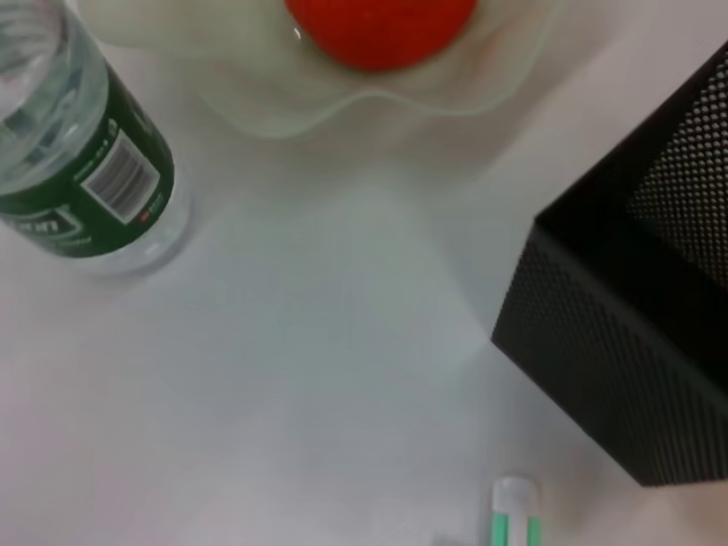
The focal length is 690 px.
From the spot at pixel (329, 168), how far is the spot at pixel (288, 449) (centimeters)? ~11.0 cm
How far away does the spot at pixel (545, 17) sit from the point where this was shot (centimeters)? 24.0 cm from the camera.
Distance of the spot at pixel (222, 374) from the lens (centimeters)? 25.1 cm, roughly.
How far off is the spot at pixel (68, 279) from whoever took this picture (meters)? I'd say 0.268 m.
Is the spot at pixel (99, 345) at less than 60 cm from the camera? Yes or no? Yes
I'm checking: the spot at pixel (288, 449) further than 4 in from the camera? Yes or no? Yes
